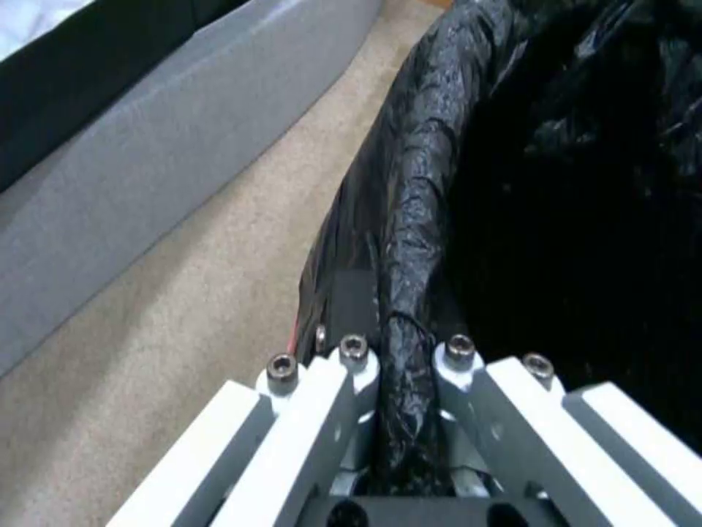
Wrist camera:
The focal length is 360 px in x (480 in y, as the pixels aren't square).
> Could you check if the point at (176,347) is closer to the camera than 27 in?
yes
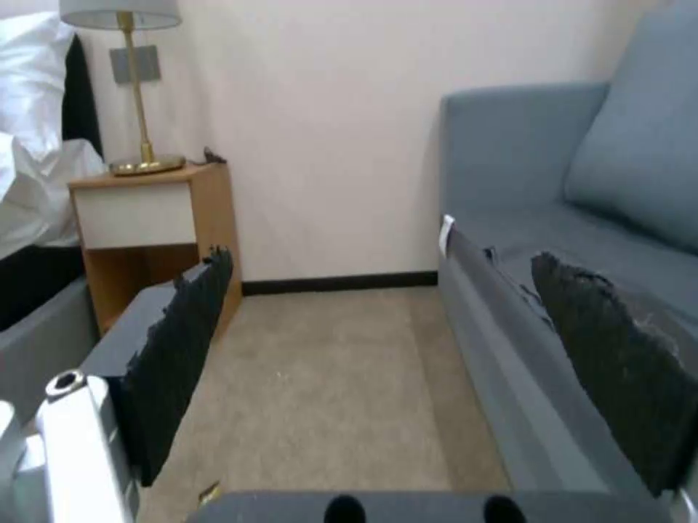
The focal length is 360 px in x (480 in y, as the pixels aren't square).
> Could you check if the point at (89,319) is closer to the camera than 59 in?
yes
